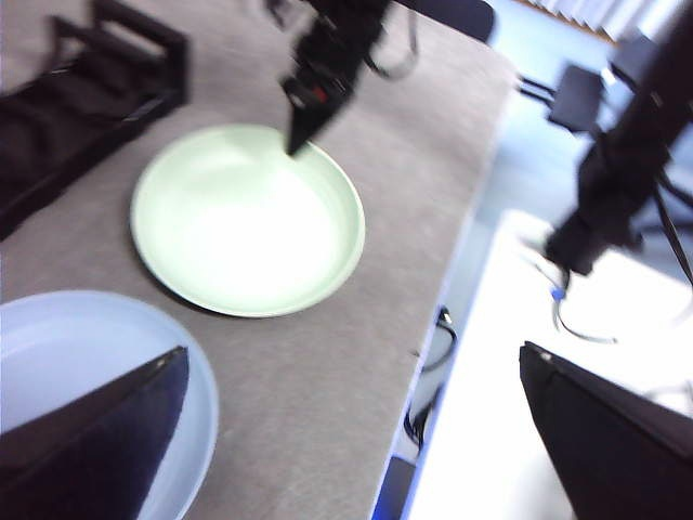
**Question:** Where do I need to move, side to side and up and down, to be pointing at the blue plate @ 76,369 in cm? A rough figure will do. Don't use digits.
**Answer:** left twenty centimetres, down twelve centimetres

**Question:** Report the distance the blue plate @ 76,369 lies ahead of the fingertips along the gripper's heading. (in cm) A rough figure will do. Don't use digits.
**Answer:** nineteen centimetres

